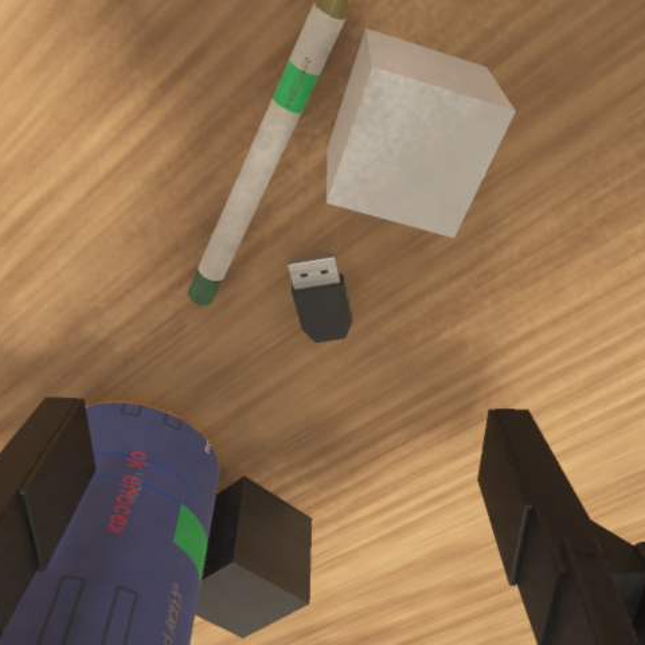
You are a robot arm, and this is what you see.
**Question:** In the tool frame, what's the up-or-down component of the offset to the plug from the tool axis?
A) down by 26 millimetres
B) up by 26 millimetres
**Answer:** B

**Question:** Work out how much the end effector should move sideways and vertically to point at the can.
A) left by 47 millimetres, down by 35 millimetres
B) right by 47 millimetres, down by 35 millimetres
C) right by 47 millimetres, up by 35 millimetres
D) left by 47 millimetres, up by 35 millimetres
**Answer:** A

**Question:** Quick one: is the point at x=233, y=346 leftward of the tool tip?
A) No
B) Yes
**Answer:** B

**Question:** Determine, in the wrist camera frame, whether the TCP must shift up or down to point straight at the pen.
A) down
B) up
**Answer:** B

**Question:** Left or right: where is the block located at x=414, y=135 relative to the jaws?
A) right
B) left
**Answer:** A

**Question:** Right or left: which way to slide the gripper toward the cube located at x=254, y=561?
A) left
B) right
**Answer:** A

